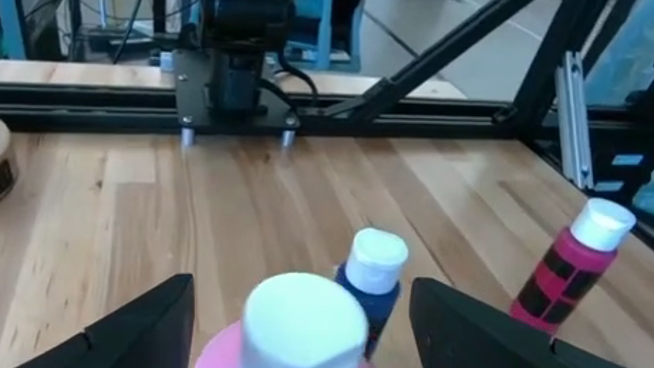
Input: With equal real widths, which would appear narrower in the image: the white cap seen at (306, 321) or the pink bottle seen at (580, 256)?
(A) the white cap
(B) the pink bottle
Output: (B)
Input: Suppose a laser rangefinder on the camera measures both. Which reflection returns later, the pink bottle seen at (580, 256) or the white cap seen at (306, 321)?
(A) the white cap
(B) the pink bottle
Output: (B)
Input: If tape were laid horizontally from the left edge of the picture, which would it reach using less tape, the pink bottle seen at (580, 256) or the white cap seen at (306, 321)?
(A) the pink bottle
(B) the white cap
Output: (B)
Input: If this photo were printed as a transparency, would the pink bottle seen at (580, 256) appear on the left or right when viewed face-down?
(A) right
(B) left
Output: (B)
